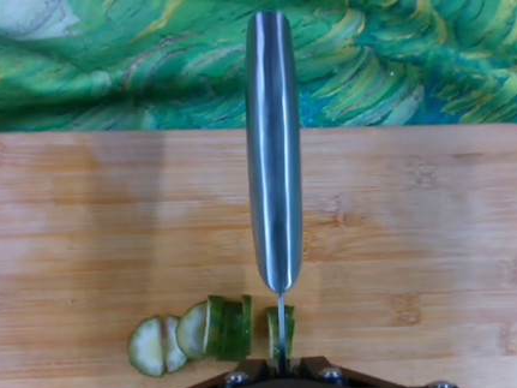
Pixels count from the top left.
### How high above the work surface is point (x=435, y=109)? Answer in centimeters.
approximately 0.0 centimetres

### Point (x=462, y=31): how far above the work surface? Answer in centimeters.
approximately 0.0 centimetres

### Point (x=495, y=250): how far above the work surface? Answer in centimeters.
approximately 1.5 centimetres

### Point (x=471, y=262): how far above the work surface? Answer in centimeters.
approximately 1.6 centimetres

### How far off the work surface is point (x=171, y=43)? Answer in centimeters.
approximately 1.9 centimetres

